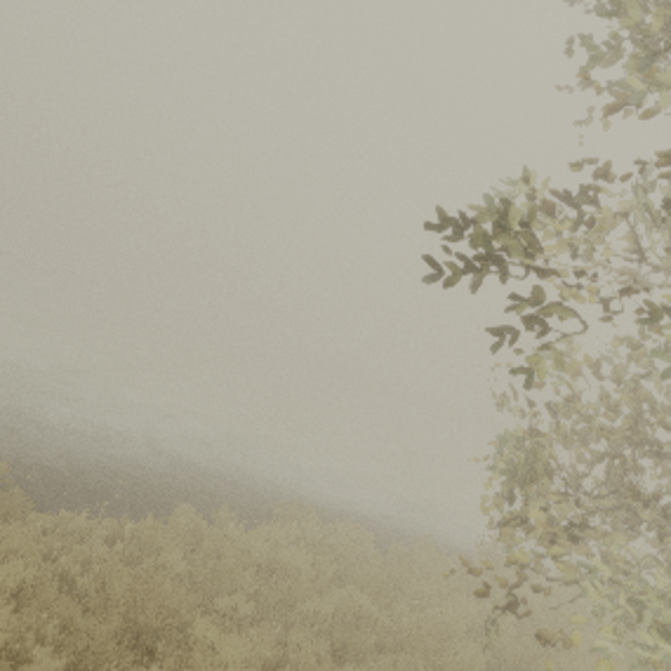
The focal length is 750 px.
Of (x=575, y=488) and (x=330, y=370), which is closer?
(x=575, y=488)

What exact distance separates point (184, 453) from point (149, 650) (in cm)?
920

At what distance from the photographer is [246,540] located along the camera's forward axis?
1127cm

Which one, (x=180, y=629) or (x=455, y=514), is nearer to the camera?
(x=180, y=629)

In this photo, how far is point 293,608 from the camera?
10.5 metres

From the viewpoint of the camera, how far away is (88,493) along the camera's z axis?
1269cm

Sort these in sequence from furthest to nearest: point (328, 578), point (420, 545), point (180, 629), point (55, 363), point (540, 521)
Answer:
1. point (55, 363)
2. point (420, 545)
3. point (328, 578)
4. point (180, 629)
5. point (540, 521)

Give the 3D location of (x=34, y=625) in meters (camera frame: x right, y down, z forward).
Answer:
(-2.71, 2.52, 7.76)

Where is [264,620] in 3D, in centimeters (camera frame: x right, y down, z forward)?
(-79, 325, 995)

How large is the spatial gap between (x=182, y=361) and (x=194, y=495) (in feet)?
72.6

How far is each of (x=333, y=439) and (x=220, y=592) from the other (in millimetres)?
20022

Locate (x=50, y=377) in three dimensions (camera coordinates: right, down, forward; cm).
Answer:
(-729, 87, 2059)

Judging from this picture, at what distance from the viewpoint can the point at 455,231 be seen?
4.60 meters

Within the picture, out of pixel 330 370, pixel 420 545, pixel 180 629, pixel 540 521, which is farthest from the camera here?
pixel 330 370

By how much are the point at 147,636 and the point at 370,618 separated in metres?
3.41

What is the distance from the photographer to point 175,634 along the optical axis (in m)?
8.68

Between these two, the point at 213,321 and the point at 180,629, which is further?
the point at 213,321

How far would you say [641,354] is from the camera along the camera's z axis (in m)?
8.15

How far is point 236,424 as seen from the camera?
2461 cm

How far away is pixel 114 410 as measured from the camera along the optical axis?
1946 cm

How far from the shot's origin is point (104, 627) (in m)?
7.51

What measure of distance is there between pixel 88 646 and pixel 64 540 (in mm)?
1972
